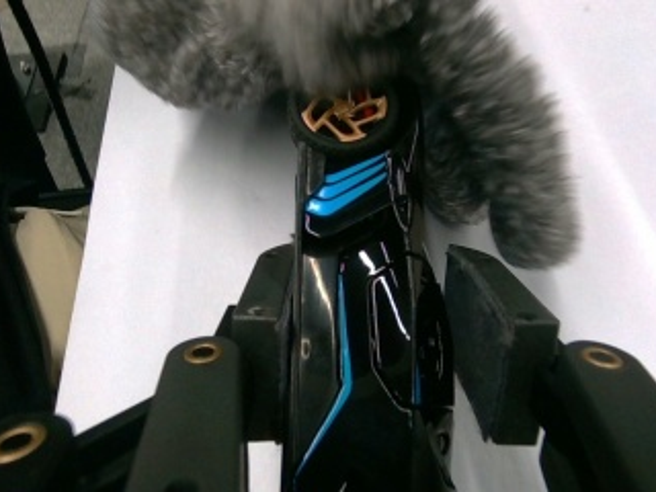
(1) Depth estimate for the glossy black toy car near (347, 195), please. Measure in mm. A rough figure will do.
Solution: Roughly 82 mm.
(2) Seen from the camera, which is farther off, the cloth near (499, 144) or the surface at (486, 408)?
Solution: The cloth near (499, 144).
(3) Does the surface at (546, 251) appear deeper in the image than the surface at (652, 359)?
Solution: No.
(4) How far is the surface at (581, 357) from me, looking through this camera, in mm? A rough figure will do.
Solution: Roughly 63 mm.
(5) Quick one: depth of the surface at (638, 238), in mm? A rough figure will do.
Solution: Roughly 171 mm.
